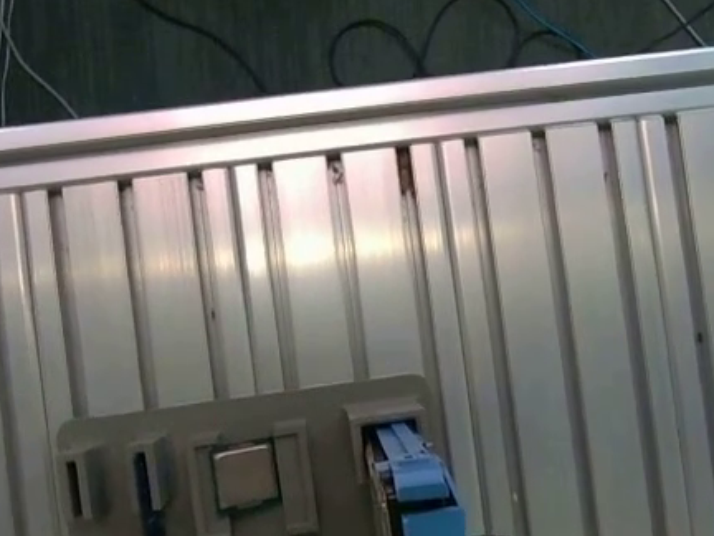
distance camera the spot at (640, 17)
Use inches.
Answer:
51.1 in.
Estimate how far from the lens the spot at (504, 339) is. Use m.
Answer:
0.378 m.
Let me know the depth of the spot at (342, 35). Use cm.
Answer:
125.4 cm.
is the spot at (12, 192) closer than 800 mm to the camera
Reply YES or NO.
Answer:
YES.
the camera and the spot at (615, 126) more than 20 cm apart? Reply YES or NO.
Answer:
YES.
